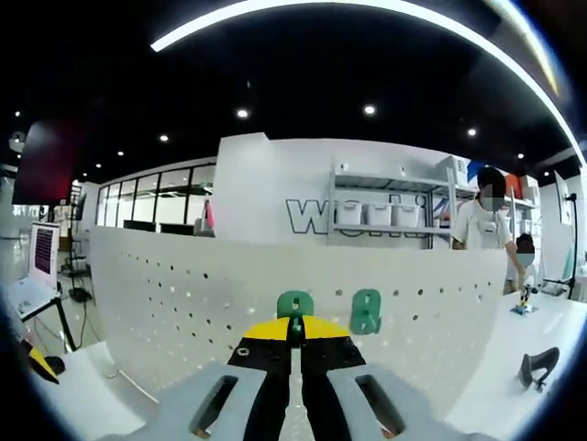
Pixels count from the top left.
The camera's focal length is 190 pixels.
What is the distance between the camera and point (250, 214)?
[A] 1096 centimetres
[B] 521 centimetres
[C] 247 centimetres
C
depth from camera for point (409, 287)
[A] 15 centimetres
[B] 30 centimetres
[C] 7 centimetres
A
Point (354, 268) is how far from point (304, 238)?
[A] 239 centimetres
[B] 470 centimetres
A
